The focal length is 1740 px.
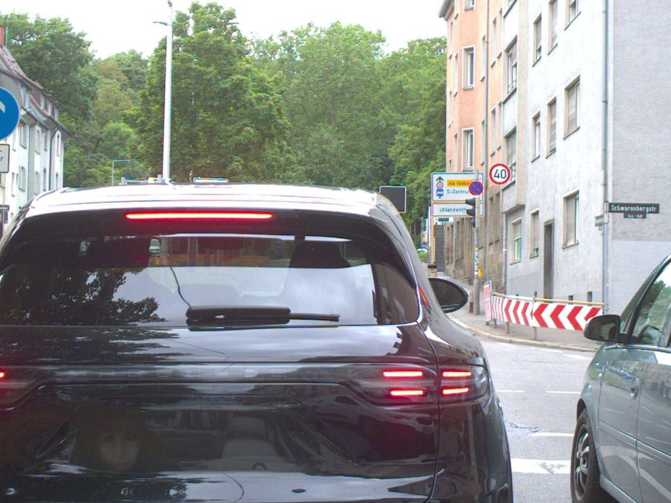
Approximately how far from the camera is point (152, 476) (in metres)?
4.90

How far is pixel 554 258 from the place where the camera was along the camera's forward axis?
47163 mm

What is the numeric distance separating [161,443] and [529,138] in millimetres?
48610

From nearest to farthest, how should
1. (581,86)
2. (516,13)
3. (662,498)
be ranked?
1. (662,498)
2. (581,86)
3. (516,13)

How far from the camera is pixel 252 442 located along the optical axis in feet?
15.9

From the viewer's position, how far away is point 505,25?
198ft

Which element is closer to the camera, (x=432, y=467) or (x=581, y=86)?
(x=432, y=467)

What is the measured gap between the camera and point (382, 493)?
15.9 feet

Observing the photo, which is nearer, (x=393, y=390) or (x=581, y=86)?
(x=393, y=390)

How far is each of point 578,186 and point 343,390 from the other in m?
38.9

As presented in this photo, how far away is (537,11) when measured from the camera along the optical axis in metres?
50.5

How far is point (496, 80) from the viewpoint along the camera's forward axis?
62.9 metres

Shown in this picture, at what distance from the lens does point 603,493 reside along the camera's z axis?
9102mm

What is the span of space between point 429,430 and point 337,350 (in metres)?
0.35

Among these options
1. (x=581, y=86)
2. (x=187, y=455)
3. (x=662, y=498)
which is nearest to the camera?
(x=187, y=455)

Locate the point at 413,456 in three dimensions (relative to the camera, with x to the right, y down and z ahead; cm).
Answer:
(22, 58, 492)

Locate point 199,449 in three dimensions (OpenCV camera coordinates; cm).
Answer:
(-38, 55, 485)

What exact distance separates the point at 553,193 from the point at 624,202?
10920mm

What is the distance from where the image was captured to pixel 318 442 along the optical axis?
483 cm

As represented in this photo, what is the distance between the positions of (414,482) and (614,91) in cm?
3391

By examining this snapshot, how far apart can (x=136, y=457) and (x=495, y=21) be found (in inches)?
2364

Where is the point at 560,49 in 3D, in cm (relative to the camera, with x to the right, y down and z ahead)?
(604, -539, 4666)

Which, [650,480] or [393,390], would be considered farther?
[650,480]
